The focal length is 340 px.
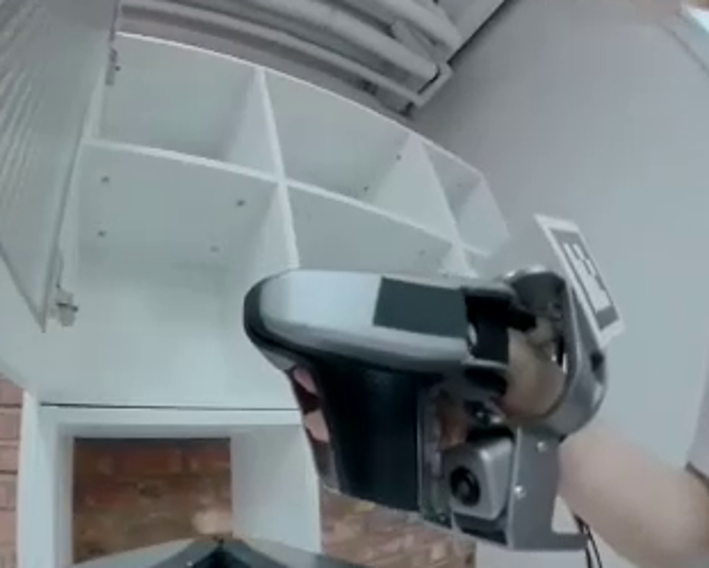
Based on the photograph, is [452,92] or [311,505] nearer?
[311,505]

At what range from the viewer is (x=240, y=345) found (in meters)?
0.53

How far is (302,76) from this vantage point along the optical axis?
4.631 ft

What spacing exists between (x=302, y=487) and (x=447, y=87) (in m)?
1.83

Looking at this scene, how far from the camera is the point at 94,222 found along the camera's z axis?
1.451ft

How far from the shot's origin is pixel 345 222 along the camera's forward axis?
24.81 inches

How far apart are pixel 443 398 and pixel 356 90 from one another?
1.74 metres

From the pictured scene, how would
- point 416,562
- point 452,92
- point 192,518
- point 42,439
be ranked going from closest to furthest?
point 42,439 < point 192,518 < point 416,562 < point 452,92

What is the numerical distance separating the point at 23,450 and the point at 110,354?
303 millimetres

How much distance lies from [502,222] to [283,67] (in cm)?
102.3

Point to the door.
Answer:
[21, 83]

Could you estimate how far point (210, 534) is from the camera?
1.534 feet

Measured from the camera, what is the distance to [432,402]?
162mm

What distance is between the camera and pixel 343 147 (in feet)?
2.87

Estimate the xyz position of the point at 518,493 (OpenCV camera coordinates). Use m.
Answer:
(0.070, 0.075, 0.124)

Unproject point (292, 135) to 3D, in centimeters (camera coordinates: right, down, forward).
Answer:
(-12.4, -34.8, 80.7)

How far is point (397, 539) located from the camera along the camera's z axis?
0.73 meters

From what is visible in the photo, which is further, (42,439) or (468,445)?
(42,439)
